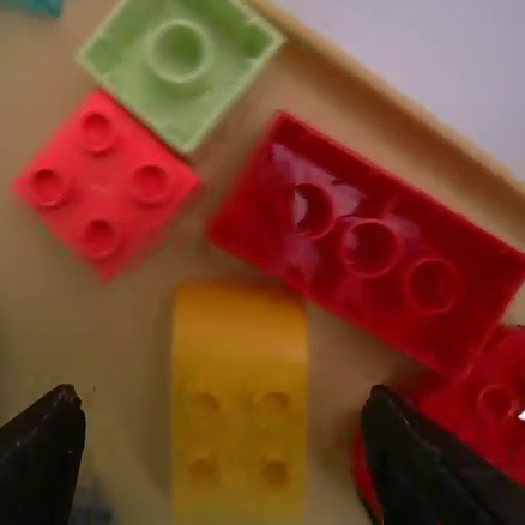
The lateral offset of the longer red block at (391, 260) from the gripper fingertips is 4 centimeters right.
